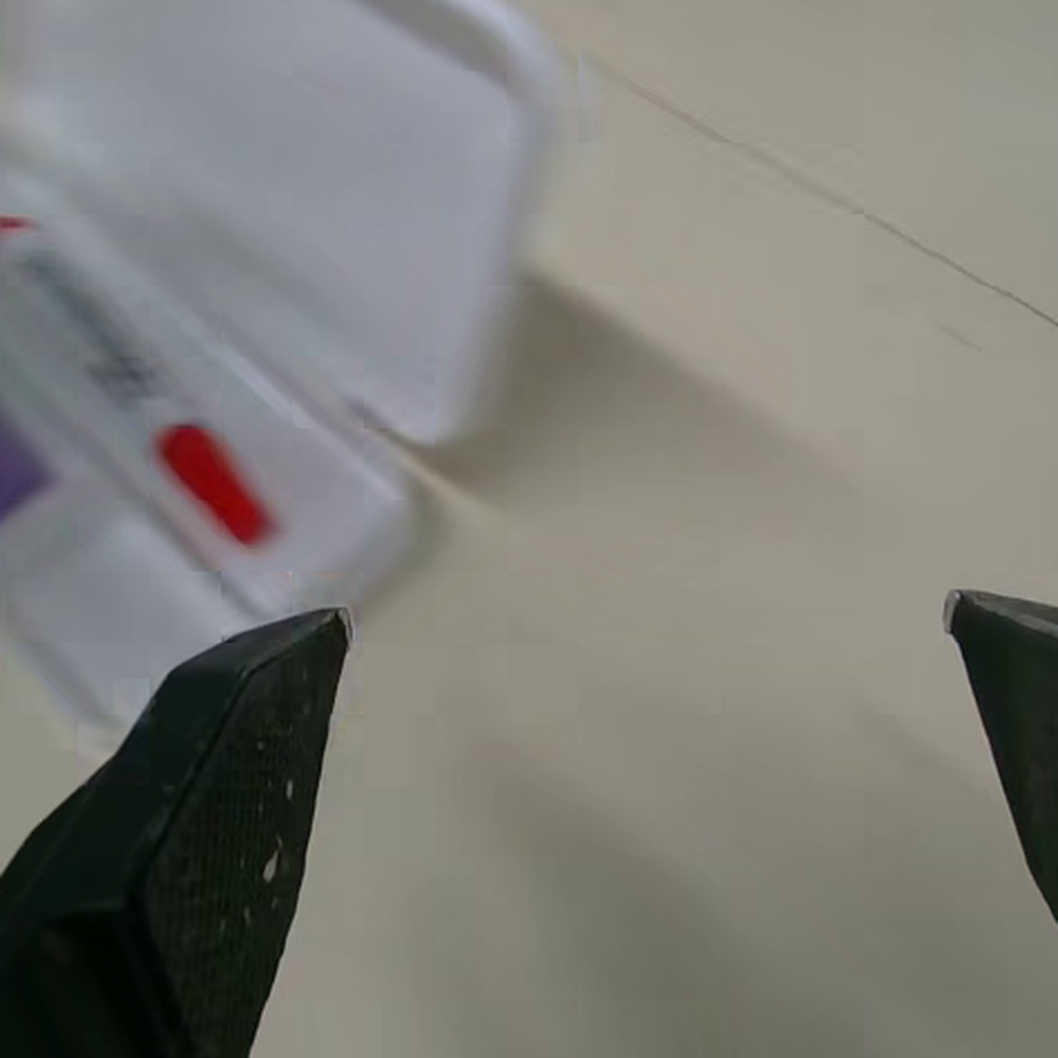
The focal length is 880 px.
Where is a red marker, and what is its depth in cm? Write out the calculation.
Location: (119, 369)
Endpoints: (107, 396), (148, 361)
Apparent size = sqrt((148 - 107)^2 + (396 - 361)^2) = 54 px
Physical size: about 1.4 cm
Depth = focal length * physical size / apparent size = 880 * 1.4 / 54 = 22.8 cm
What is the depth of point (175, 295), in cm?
24.8
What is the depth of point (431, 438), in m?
0.230
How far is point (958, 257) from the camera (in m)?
0.285
